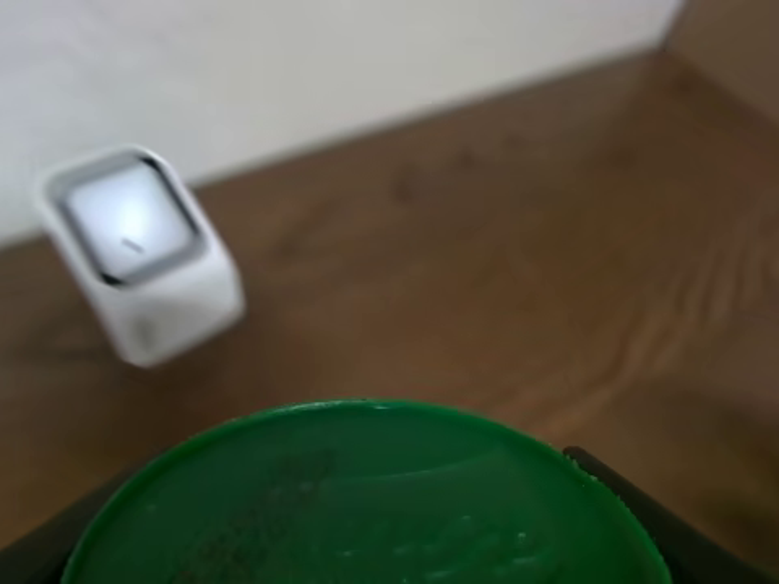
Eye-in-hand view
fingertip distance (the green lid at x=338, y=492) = 1.2 inches.
